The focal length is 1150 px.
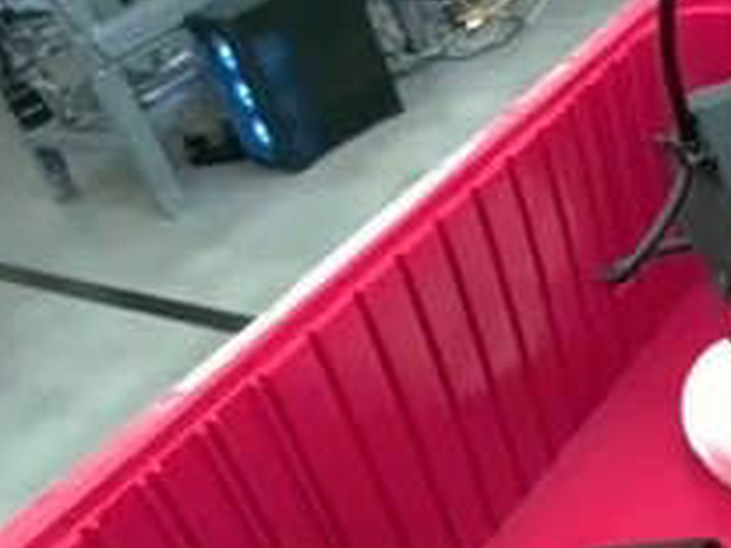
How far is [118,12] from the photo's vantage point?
387.2 centimetres

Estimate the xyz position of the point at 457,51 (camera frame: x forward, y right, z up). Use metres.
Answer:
(4.544, 0.366, 0.840)

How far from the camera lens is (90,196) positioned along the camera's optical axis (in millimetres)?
4529

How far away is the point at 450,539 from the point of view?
2.062ft

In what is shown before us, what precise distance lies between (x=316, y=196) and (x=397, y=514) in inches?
129.06

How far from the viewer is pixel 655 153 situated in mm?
741

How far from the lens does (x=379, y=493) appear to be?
581 millimetres

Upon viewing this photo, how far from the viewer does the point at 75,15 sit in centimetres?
373.7

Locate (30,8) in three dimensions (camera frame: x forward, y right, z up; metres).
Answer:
(4.166, -1.015, 0.821)

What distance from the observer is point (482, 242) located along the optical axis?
0.620 metres

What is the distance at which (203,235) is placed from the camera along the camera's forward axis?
388.8 centimetres

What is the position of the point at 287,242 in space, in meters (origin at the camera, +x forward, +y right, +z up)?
(3.630, -0.210, 0.087)

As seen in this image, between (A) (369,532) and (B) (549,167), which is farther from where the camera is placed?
(B) (549,167)

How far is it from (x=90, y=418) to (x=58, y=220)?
1.449 m

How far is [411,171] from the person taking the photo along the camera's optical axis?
148.38 inches

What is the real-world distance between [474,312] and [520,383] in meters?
0.063

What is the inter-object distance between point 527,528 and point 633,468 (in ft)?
0.246

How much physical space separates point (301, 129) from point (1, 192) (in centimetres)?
142.2

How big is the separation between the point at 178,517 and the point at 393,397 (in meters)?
0.132

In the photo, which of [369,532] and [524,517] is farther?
[524,517]
